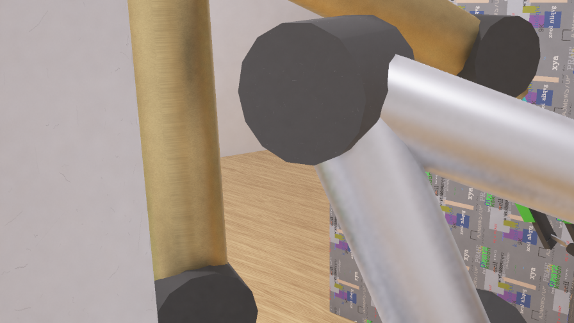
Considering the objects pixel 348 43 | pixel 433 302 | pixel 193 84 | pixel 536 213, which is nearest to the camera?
pixel 348 43

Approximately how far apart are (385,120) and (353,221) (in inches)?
2.99

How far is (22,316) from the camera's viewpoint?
0.253 m

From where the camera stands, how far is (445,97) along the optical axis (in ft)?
1.369

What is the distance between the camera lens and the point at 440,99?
416 millimetres

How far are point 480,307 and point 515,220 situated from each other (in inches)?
51.71

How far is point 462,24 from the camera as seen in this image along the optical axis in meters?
0.677

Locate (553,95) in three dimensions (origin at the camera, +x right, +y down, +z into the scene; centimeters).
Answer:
(68.5, -16.9, 150.9)

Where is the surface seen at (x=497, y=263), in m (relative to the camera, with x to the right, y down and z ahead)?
(0.616, 0.297, 1.717)

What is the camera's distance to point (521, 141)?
0.419 m

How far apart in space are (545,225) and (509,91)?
9.27 inches

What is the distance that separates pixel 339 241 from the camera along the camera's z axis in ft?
6.854

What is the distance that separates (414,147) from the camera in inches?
16.72

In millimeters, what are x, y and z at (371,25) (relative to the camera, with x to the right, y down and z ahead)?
(63, -101, 438)

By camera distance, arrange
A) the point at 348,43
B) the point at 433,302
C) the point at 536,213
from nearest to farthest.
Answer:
the point at 348,43, the point at 433,302, the point at 536,213

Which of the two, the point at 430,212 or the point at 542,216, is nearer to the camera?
the point at 430,212

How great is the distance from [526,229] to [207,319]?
1315 mm

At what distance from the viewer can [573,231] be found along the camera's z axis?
0.793 meters

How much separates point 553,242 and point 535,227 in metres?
0.037

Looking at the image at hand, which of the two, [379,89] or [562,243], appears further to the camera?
[562,243]

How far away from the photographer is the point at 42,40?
0.839 feet

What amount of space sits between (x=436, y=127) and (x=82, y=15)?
0.813 feet
